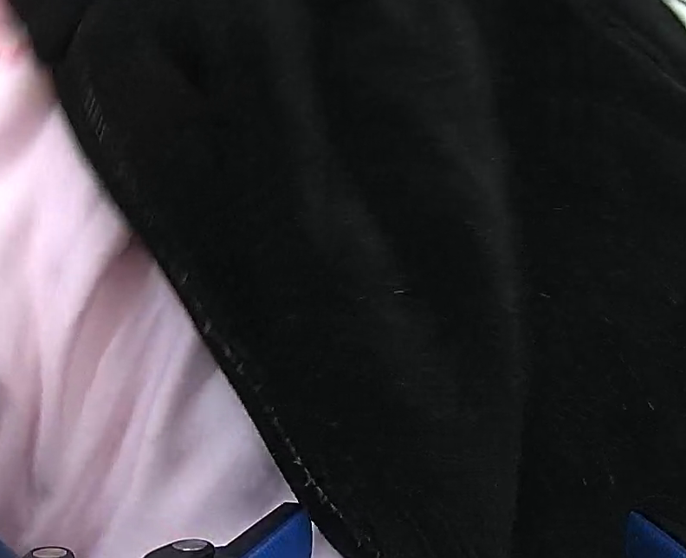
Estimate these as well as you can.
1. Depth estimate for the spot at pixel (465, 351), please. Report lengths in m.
Approx. 0.151 m
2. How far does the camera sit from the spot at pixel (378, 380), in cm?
Approx. 14.4 cm
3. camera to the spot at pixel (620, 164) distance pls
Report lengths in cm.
Approx. 18.9 cm
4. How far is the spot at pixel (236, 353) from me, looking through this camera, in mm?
Approx. 145 mm
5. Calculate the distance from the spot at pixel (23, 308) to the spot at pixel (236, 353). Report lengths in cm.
Approx. 5.7 cm
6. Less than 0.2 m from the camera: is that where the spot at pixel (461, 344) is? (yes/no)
Yes
